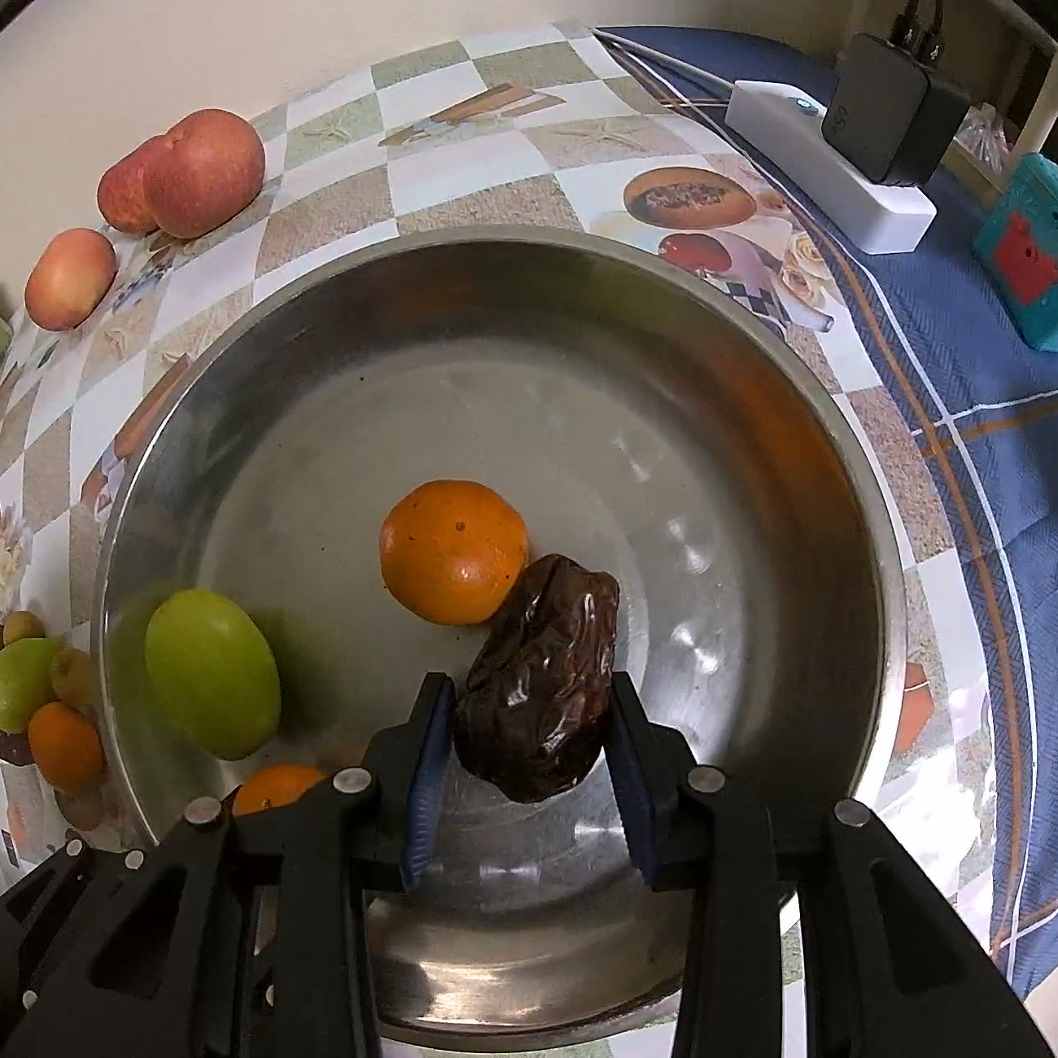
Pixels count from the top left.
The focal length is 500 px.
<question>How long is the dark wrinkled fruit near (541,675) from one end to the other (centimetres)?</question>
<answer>About 5.3 centimetres.</answer>
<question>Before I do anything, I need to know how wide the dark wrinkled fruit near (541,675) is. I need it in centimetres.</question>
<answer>It's about 3.1 centimetres across.</answer>
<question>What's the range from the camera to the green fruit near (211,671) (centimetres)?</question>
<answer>Approximately 11.0 centimetres.</answer>
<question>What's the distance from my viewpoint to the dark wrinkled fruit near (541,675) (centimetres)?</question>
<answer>10.0 centimetres or so.</answer>
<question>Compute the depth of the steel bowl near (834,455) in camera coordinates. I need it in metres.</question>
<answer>Its depth is about 0.102 metres.</answer>
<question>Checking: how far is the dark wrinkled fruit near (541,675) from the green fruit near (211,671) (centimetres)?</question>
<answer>They're about 8.6 centimetres apart.</answer>
